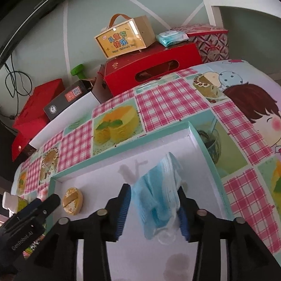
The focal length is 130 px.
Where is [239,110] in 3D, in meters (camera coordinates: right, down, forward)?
(0.166, -0.056, 0.177)

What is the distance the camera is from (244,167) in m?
0.13

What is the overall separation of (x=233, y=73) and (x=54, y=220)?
502 mm

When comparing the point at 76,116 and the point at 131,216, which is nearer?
the point at 131,216

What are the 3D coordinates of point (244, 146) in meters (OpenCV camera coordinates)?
(0.144, 0.005, 0.143)

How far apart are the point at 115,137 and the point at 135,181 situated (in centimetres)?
10.4

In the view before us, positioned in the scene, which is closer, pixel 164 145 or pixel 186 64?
pixel 164 145

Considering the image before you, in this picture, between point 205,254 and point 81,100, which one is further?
point 81,100

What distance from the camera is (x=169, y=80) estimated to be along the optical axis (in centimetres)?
29.5

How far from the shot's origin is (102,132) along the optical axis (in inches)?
11.04

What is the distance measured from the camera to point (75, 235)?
0.06m

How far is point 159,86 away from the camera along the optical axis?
0.967ft

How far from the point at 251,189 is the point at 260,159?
1.80 inches

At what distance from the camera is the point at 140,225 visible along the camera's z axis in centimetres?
14.2

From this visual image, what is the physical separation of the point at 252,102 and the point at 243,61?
21.2cm

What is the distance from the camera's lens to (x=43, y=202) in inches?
4.82

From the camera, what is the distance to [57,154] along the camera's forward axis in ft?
1.06
